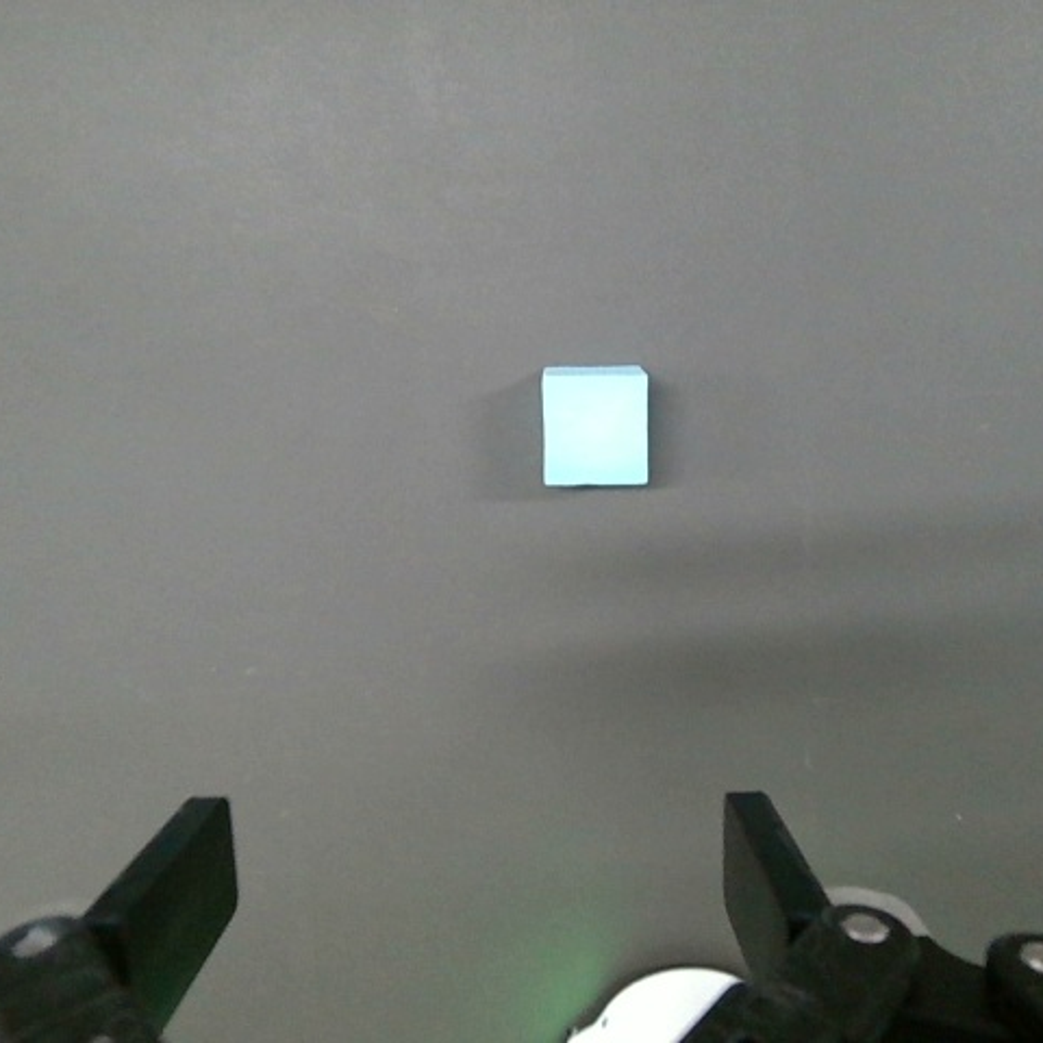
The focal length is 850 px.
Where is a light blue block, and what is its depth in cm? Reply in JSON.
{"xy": [594, 403], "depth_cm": 46.2}
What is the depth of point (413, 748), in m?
0.585
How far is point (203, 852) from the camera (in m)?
0.137
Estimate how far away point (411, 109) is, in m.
0.483
